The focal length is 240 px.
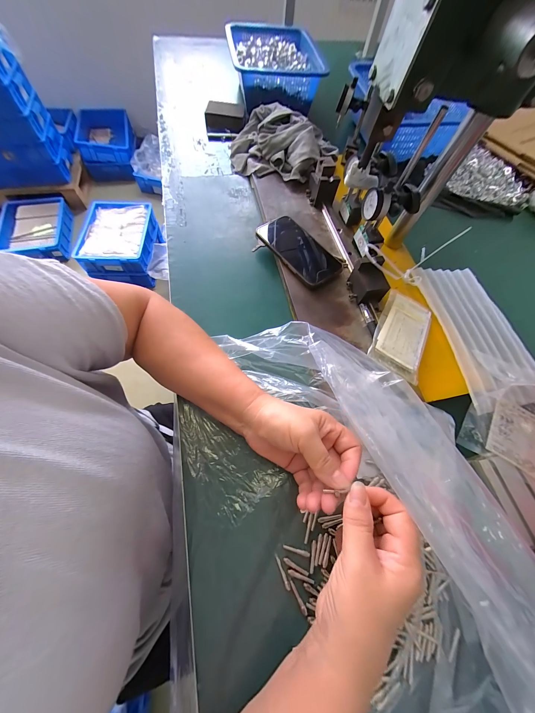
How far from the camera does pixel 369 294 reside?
36.2 centimetres

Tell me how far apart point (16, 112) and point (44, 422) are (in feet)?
7.100

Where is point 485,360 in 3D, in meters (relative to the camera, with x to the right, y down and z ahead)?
(0.325, 0.005, 0.357)

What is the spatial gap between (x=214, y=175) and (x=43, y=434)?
60.6 cm

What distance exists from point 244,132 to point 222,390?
25.25 inches

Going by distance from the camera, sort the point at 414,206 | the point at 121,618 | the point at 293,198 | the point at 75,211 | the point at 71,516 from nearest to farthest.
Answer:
the point at 71,516 → the point at 121,618 → the point at 414,206 → the point at 293,198 → the point at 75,211

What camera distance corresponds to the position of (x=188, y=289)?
15.96 inches

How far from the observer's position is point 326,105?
2.046ft

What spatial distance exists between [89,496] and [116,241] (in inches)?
55.55

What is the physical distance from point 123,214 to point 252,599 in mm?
1612

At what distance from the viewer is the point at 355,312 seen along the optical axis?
1.263 feet

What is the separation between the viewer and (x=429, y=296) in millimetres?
394

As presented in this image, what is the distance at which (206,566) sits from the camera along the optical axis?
0.248 meters

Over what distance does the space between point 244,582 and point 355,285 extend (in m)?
0.411

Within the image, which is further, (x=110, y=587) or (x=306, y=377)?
(x=306, y=377)

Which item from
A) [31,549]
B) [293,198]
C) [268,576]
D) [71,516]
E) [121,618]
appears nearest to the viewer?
[31,549]

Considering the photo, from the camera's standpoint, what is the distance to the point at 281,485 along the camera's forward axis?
0.283 metres

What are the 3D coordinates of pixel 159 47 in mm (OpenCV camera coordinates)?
(-380, -1087, 841)

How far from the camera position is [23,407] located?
157 mm

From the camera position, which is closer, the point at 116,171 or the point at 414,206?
the point at 414,206

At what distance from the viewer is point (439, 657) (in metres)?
0.233

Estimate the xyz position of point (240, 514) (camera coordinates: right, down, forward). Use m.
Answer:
(-0.030, 0.178, 0.269)

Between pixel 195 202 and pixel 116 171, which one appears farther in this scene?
pixel 116 171
